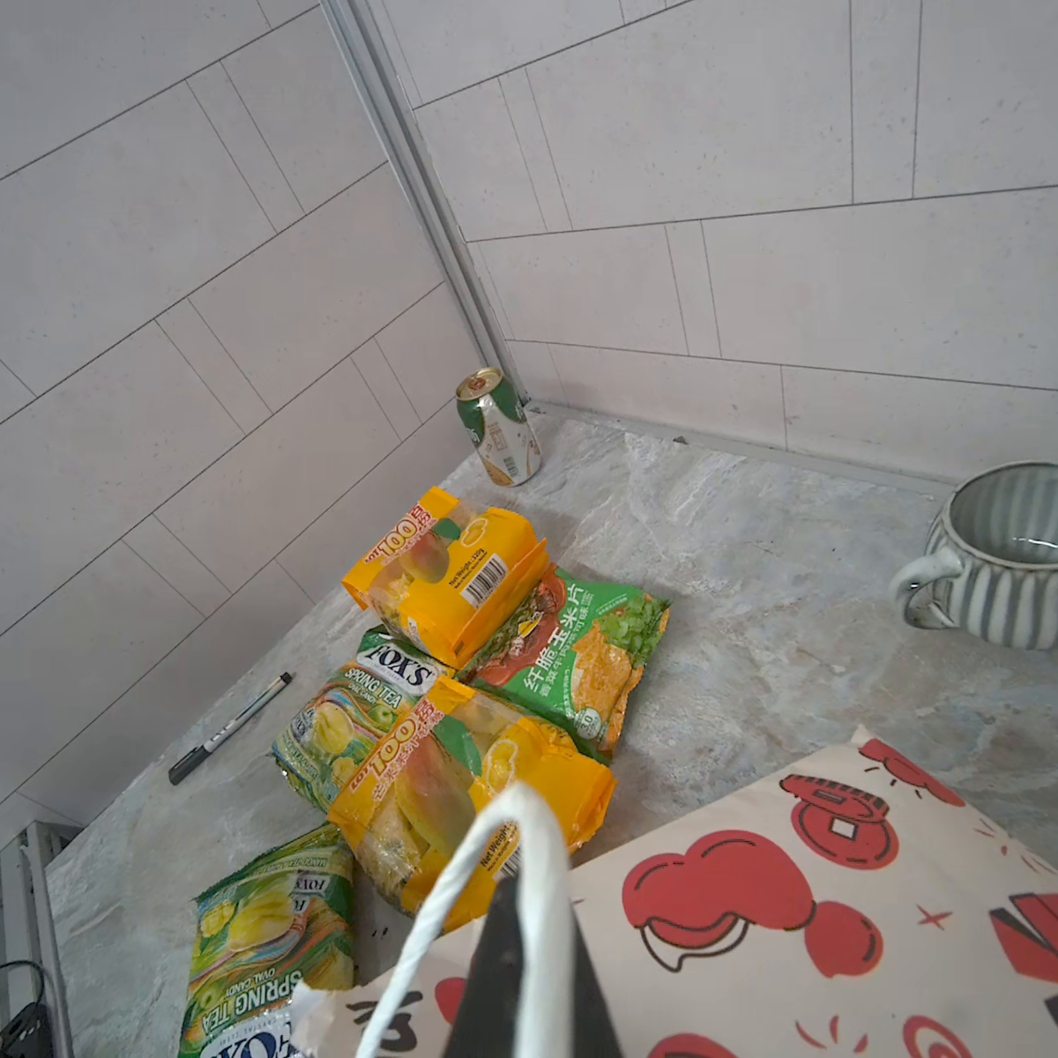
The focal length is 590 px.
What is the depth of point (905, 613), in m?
0.366
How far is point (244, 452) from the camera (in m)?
0.663
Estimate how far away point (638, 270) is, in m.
0.572
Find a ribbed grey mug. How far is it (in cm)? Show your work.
Pixel: (1020, 575)
Opposite edges: (1004, 645), (1041, 461)
Size in pixels = sqrt((1041 - 1004)^2 + (645 - 461)^2) = 188 px
True size ≈ 11.0 cm
Depth = focal length * true size / size in pixels = 590 * 11.0 / 188 = 34.5 cm
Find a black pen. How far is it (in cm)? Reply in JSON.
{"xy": [197, 755], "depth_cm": 59.0}
